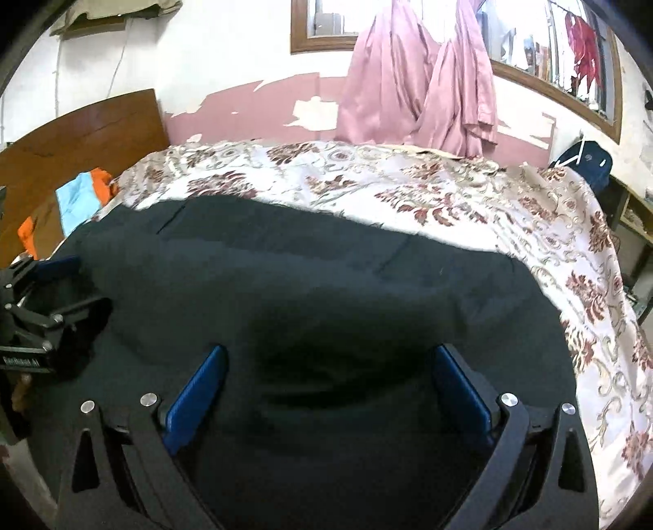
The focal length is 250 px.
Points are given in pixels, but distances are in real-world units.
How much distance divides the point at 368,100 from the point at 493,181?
59.4cm

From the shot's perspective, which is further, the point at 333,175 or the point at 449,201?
the point at 333,175

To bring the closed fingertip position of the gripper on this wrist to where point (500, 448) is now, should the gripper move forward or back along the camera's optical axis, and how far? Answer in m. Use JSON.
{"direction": "back", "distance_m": 0.087}

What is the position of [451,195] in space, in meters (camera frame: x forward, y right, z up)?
(0.407, 0.228, 0.149)

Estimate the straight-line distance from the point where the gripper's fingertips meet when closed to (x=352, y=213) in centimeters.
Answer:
30.1

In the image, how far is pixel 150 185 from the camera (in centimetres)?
80.1

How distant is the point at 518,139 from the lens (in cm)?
75.6

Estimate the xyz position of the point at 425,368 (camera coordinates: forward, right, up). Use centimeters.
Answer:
(10.9, 4.7, -4.4)

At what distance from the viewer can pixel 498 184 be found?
0.68 meters

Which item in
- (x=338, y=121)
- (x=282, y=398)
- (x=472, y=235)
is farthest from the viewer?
(x=338, y=121)

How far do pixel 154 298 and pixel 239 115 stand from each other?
130.2 centimetres

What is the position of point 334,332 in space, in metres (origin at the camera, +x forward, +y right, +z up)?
(0.112, 0.003, -0.025)

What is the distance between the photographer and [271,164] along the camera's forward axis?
2.329 feet

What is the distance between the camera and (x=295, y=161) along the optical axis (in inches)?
28.54

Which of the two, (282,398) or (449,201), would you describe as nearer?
(282,398)

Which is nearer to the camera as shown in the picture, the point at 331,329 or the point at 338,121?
the point at 331,329

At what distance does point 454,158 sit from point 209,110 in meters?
1.25

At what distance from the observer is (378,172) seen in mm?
677

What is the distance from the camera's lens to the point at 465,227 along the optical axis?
34.0cm

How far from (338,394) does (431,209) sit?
0.34 metres

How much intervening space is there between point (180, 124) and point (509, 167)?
1.74 metres

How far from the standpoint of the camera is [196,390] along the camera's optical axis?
0.246 feet

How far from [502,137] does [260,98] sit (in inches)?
45.33

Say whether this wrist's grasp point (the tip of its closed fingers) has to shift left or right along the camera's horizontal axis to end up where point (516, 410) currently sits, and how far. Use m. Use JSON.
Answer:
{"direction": "right", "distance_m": 0.058}

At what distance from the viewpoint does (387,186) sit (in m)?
0.44

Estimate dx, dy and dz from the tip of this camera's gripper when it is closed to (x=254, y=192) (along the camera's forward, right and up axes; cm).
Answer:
(37.9, -16.0, 21.9)

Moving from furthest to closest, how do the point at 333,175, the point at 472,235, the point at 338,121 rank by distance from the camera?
the point at 338,121, the point at 333,175, the point at 472,235
